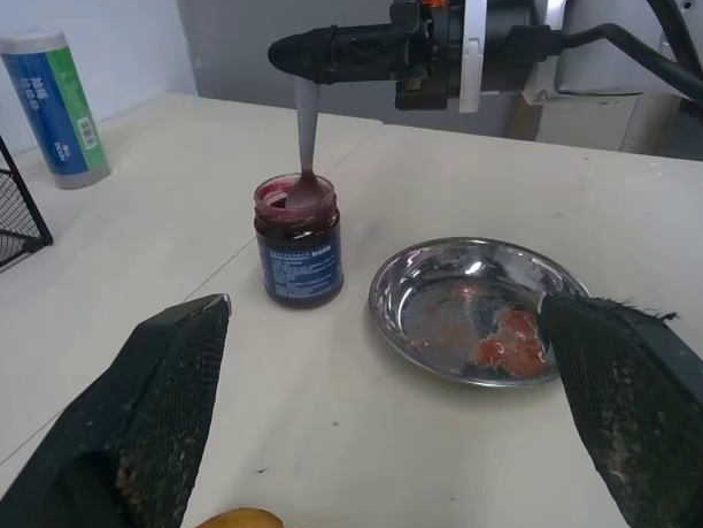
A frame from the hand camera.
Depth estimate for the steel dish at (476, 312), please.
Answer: It's about 303 mm away.
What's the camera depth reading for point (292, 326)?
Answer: I'd say 302 mm.
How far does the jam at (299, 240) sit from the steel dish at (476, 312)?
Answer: About 126 mm.
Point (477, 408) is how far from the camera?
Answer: 244 mm or so.
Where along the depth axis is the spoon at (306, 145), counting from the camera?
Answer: Roughly 279 mm from the viewpoint.
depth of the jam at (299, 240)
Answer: It's about 279 mm away.
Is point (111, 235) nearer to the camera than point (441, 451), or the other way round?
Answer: Point (441, 451), I think.
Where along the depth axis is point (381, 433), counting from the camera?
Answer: Close to 235 mm.
